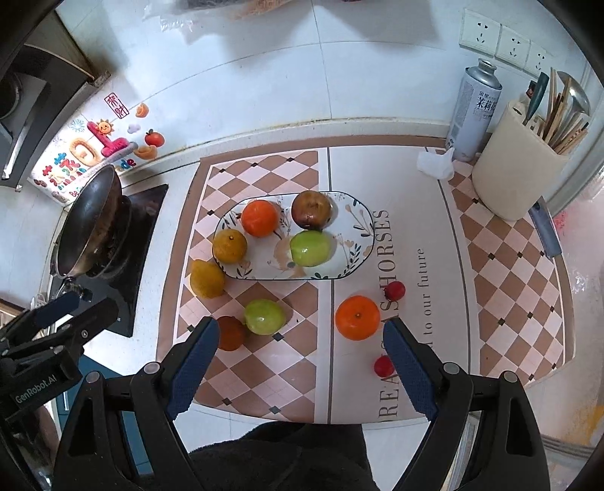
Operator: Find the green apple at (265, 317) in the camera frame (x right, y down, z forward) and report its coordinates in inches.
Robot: (-1.9, 3.3, 12.3)
